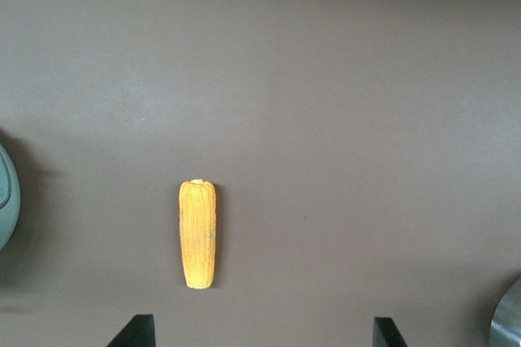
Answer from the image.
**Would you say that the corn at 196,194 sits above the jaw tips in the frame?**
Yes.

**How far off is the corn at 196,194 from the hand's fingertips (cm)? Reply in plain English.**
I estimate 37 cm.

